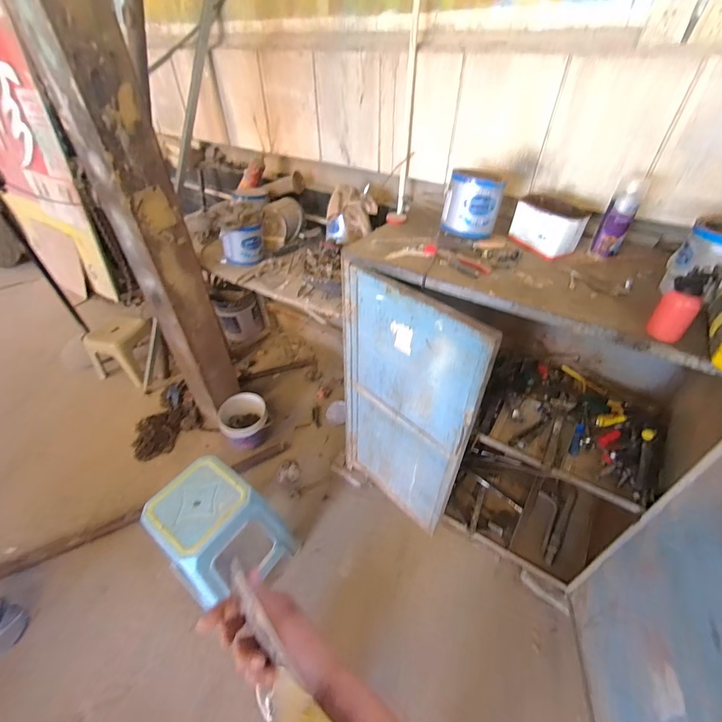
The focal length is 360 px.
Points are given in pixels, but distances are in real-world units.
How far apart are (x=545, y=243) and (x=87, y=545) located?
2.028 meters

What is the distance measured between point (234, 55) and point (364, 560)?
2.171 metres

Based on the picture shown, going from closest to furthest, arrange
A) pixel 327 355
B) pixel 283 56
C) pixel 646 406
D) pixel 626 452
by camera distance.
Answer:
pixel 626 452
pixel 646 406
pixel 283 56
pixel 327 355

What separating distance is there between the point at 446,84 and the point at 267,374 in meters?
1.688

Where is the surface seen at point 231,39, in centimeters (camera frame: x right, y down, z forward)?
(-56.2, -139.4, 157.8)

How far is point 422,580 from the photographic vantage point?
1391 mm

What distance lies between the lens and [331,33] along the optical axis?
133.1 cm

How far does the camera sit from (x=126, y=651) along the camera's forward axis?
126.3 cm

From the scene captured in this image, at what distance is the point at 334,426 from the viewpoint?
1920mm

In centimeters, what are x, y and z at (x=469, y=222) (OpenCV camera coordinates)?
(31.0, -39.4, 103.5)

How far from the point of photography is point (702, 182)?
93.0 cm

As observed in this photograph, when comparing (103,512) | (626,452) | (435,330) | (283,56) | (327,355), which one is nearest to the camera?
(435,330)

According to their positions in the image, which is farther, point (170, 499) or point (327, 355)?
point (327, 355)

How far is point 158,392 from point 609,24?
99.29 inches

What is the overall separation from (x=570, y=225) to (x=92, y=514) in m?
2.161

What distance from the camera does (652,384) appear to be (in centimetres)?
121.9

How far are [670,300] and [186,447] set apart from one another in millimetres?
2012

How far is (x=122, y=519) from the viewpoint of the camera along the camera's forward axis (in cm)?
159.2

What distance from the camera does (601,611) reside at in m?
1.005

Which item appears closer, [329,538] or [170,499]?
[170,499]

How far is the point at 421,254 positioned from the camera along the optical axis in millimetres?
1000

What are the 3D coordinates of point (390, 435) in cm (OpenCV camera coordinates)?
(10.6, 26.5, 130.3)
